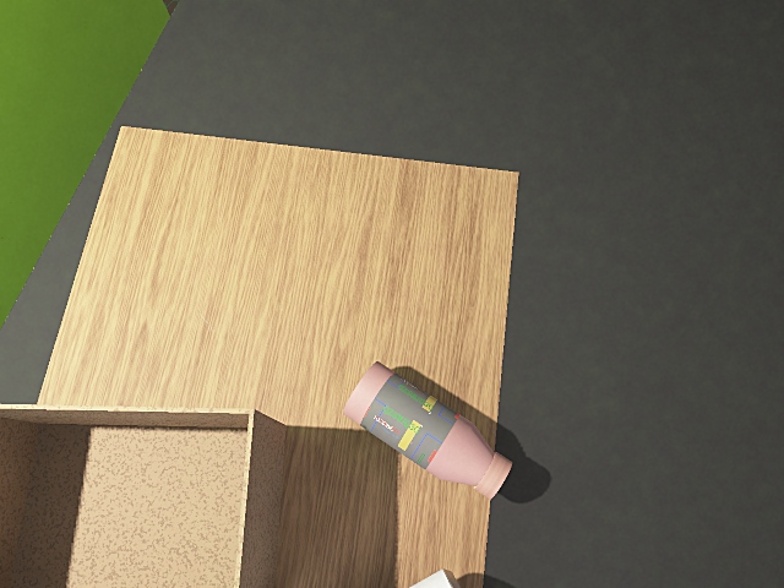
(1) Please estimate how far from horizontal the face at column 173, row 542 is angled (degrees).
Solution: 0
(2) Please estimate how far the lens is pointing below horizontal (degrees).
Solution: 73
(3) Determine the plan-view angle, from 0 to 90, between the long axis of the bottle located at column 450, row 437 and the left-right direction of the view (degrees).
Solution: 33
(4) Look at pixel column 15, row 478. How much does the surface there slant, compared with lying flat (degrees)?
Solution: 90
